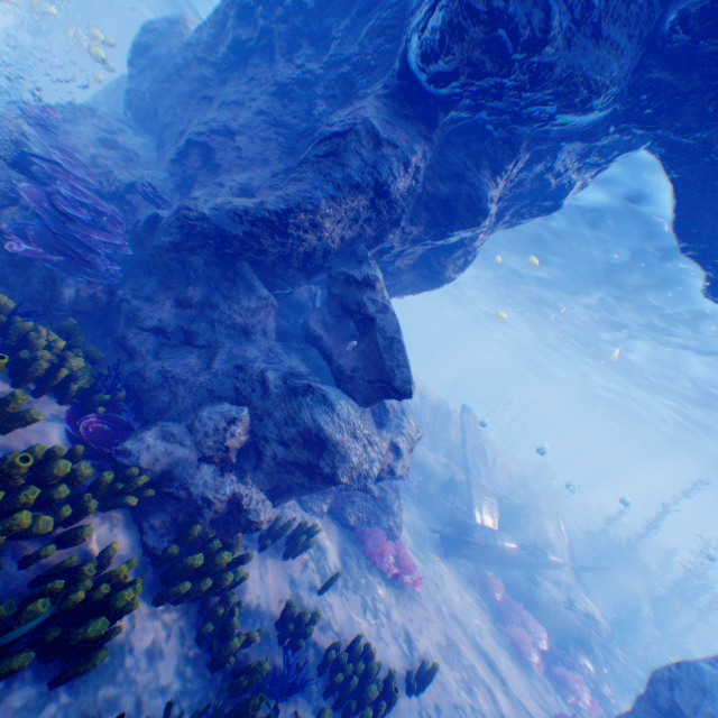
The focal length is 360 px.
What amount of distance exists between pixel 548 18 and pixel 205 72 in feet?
27.4

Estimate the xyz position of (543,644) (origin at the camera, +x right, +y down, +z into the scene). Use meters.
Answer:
(6.14, 9.51, 11.95)

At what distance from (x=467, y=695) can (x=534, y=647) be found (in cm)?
651

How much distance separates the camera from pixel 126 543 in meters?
4.38

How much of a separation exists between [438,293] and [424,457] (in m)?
36.4

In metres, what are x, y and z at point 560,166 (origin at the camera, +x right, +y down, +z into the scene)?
(4.39, -4.20, 7.83)

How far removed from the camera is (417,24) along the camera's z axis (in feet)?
17.8

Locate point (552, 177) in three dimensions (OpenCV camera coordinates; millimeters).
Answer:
(4338, -4061, 8047)

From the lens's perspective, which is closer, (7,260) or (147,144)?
(7,260)

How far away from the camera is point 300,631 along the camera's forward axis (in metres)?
5.40

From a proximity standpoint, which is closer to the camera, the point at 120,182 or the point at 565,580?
the point at 120,182

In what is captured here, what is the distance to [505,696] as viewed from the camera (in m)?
7.86

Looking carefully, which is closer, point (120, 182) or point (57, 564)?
point (57, 564)

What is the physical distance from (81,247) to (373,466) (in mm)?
6405

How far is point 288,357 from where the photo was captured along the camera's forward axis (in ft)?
23.7

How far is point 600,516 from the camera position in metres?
33.3

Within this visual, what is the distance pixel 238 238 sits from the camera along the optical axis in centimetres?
633

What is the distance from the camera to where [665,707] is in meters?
6.87

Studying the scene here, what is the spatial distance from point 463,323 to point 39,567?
58086 mm

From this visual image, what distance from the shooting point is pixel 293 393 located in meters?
6.45

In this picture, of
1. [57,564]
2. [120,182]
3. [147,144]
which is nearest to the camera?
[57,564]

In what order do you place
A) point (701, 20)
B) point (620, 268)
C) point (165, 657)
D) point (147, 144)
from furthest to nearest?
1. point (620, 268)
2. point (147, 144)
3. point (701, 20)
4. point (165, 657)

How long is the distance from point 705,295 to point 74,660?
39.7 feet
